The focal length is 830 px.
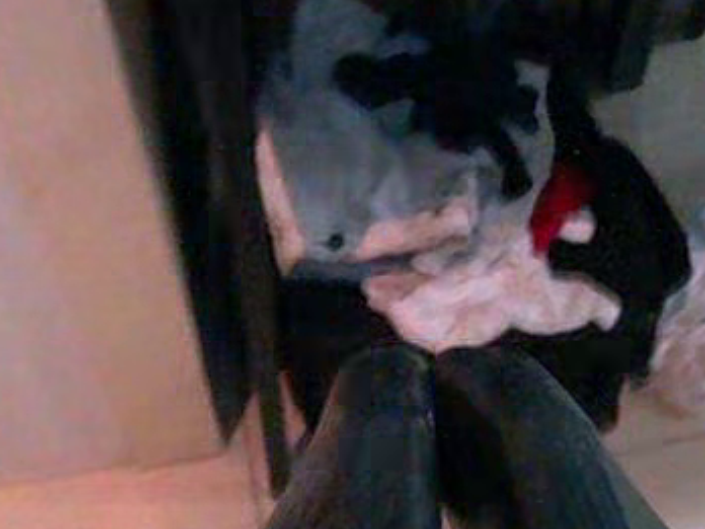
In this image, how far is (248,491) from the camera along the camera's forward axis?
84.7cm

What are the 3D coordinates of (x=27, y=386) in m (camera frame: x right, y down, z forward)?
(-0.301, 0.113, 0.768)

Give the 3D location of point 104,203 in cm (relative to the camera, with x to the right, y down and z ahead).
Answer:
(-18.5, -4.5, 62.7)

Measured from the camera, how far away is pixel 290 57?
3.033 feet

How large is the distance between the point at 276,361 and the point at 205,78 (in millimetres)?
266

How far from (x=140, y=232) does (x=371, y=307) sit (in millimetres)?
222

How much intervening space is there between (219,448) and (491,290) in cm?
34.4

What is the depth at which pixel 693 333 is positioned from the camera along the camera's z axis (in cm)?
95.0

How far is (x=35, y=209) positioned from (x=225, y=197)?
162 mm

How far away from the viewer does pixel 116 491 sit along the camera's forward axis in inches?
33.62

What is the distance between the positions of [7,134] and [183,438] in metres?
0.401

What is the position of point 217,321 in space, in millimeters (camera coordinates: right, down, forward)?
(-131, 56, 814)

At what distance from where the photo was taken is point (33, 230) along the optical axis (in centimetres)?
63.4

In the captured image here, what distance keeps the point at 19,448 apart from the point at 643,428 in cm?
66.2

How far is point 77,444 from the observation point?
0.845 metres

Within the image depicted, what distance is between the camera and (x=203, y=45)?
0.486 metres

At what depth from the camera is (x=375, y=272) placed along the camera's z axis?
77.1 cm

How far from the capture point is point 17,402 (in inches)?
30.82
